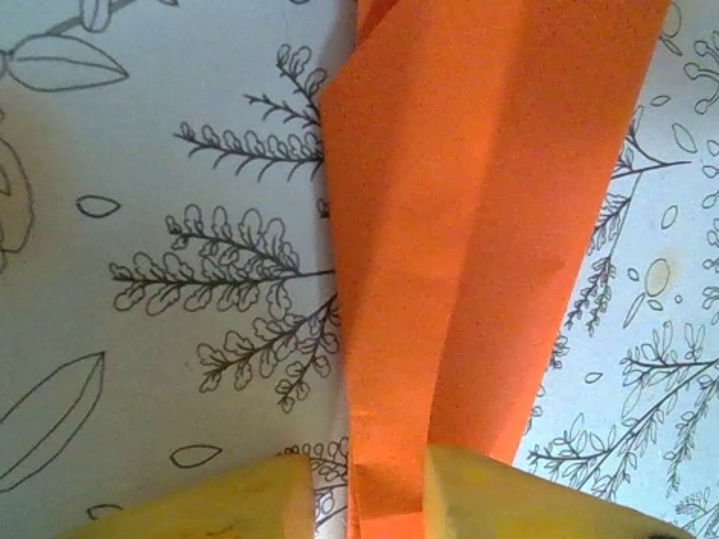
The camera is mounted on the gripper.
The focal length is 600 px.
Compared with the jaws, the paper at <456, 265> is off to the right.
